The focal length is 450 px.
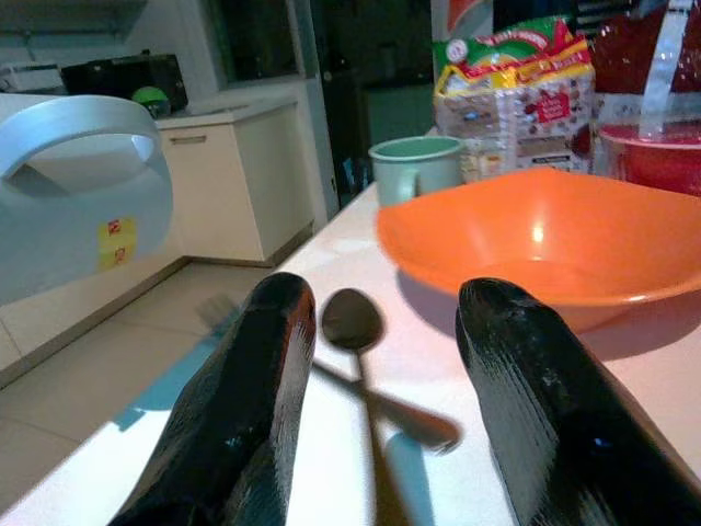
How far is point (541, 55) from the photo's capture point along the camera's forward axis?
405mm

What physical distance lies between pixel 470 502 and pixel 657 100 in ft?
1.149

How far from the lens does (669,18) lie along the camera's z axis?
0.337 meters

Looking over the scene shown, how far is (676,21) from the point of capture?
1.103ft

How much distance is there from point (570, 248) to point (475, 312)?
243mm

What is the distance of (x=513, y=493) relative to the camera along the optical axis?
77 millimetres

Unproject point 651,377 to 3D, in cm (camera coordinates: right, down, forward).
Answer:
(14.3, 5.8, 20.9)

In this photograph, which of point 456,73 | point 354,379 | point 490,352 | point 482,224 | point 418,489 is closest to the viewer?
point 490,352

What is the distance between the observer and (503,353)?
0.244 feet

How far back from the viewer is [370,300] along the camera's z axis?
29.2 centimetres

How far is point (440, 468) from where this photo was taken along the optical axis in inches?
7.08

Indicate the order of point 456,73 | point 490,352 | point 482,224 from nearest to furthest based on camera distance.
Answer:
point 490,352, point 482,224, point 456,73

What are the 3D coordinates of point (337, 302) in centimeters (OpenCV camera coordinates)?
(-0.8, 3.1, 29.2)

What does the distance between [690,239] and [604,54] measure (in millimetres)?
229

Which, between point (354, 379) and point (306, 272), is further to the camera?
point (306, 272)

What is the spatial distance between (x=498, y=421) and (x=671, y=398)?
0.169 meters

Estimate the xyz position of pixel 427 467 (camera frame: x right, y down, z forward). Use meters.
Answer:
(0.032, 0.087, 0.181)

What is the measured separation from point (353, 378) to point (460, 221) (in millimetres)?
147

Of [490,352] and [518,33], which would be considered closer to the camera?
[490,352]

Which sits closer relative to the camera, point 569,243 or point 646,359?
point 646,359

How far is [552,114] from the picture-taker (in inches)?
15.37

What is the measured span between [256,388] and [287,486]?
0.077 ft

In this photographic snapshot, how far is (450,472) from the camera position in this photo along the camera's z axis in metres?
0.178
